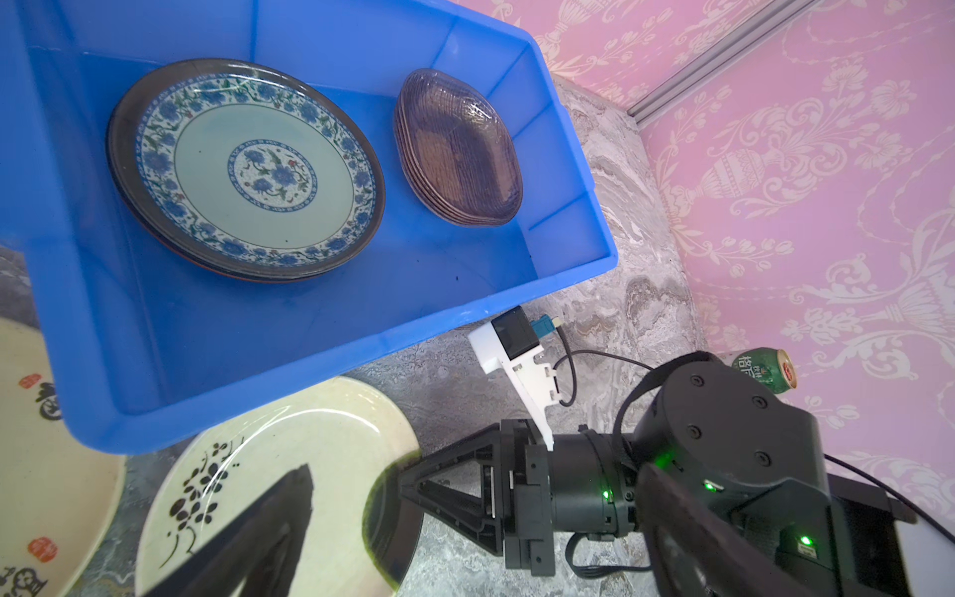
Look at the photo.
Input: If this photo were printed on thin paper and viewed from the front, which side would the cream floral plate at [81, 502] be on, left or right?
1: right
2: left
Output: 2: left
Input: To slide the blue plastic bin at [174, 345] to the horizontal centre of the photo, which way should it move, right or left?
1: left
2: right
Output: 2: right
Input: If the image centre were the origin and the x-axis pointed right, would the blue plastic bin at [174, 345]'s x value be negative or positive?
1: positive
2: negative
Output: 2: negative
